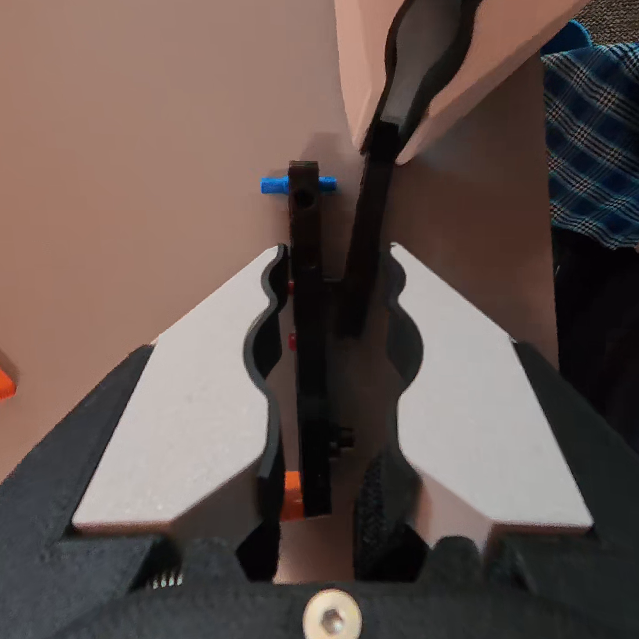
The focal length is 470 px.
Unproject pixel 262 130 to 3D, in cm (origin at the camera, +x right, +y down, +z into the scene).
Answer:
(-1.8, -6.3, 15.2)

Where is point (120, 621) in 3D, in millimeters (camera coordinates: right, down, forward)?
(-21, 31, 52)

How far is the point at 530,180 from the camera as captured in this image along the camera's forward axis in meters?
0.15

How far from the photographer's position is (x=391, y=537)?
0.518ft

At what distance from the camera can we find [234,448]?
0.243ft

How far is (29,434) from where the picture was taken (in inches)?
6.53

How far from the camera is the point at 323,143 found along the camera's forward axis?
0.496ft

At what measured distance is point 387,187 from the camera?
146 millimetres

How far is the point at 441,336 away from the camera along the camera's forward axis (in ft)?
0.31

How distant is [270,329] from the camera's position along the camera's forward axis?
10.4 centimetres

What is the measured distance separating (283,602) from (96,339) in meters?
0.13

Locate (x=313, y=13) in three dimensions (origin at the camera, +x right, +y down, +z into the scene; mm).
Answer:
(-1, -100, 147)

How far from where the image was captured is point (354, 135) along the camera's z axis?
13.8cm
